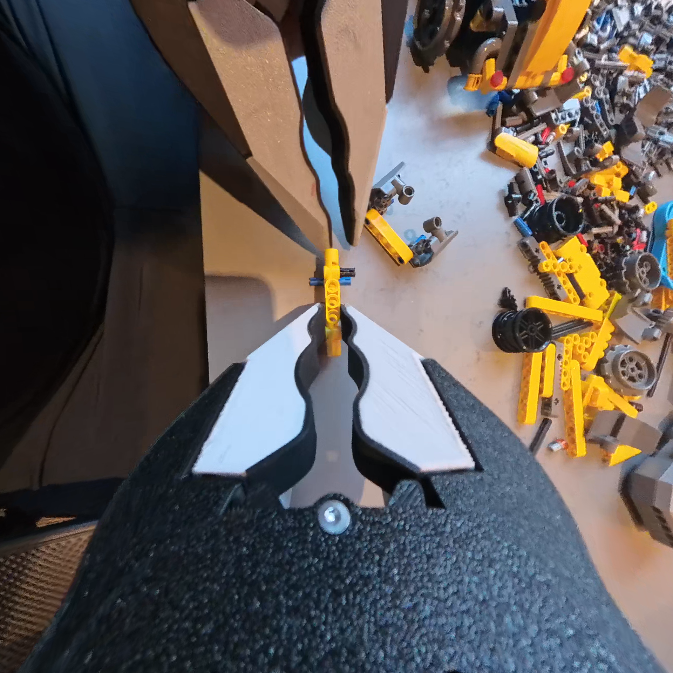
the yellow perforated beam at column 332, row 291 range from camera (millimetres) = 147
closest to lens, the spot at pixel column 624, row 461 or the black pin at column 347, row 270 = black pin at column 347, row 270
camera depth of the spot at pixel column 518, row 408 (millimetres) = 203
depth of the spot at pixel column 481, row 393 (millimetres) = 196
